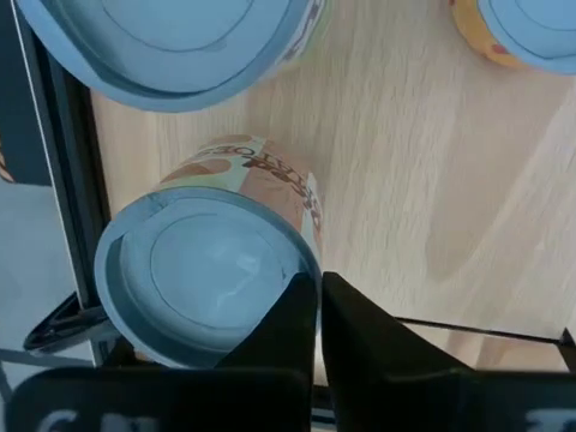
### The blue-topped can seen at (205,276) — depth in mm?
119 mm

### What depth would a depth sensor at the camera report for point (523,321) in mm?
182 mm

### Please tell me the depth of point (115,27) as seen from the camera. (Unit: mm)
87 mm

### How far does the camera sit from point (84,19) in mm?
85 mm

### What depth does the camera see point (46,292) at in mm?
1291 mm

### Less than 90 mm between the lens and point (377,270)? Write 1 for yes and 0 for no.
0

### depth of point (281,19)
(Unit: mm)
76 mm

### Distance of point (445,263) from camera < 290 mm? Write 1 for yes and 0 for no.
1

